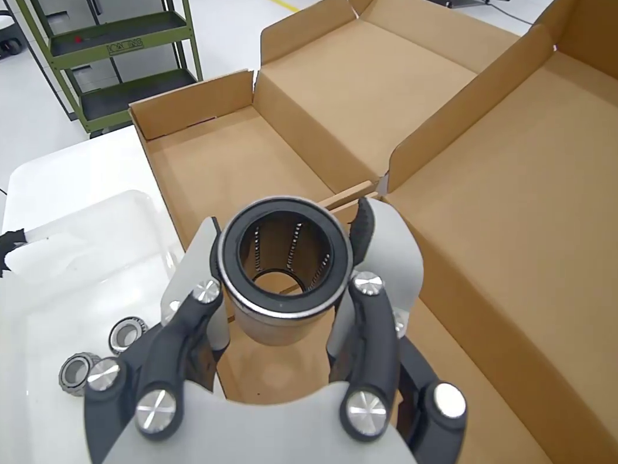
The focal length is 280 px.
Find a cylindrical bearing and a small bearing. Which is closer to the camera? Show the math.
Cylindrical bearing: pixel (289, 238), depth ≈ 12.3 cm
Small bearing: pixel (73, 373), depth ≈ 25.7 cm
Compare the depths: 12.3 < 25.7
Answer: cylindrical bearing
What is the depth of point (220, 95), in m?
0.47
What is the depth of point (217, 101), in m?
0.47
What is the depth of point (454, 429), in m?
0.06
